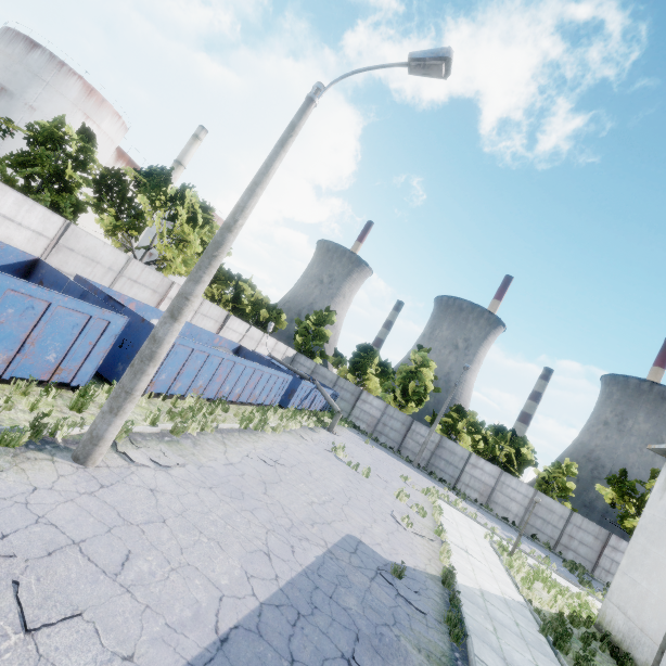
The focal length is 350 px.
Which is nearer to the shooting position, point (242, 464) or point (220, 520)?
point (220, 520)

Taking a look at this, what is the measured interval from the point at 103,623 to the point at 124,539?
143 centimetres

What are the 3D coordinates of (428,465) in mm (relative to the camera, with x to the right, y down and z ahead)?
(9051, 12548, 33168)

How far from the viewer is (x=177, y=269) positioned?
21.7 metres

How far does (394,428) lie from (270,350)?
14.4 metres

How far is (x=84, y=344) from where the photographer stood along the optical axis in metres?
8.49

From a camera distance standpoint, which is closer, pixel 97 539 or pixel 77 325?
pixel 97 539

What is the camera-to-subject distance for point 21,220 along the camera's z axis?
11965 millimetres

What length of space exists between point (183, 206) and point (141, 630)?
68.4 feet

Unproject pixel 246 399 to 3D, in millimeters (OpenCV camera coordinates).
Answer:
(-4374, 3370, 17550)

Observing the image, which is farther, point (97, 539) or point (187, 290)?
point (187, 290)

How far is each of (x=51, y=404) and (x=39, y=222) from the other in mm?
8535

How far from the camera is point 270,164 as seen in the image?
710cm

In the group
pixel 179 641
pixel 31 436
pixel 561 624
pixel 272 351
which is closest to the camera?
pixel 179 641

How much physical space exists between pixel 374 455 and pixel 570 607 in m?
13.3

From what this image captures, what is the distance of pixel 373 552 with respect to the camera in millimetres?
9814

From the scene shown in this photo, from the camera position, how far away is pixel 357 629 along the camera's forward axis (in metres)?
6.36

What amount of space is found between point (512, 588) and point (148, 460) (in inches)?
569

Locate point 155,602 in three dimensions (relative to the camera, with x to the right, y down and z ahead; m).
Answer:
(-2.35, 3.56, 4.61)

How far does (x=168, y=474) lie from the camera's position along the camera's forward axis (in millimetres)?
7727

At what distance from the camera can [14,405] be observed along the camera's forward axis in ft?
21.9

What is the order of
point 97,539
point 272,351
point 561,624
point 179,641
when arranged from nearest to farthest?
point 179,641 < point 97,539 < point 561,624 < point 272,351

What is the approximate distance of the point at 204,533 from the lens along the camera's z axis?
6.51 metres
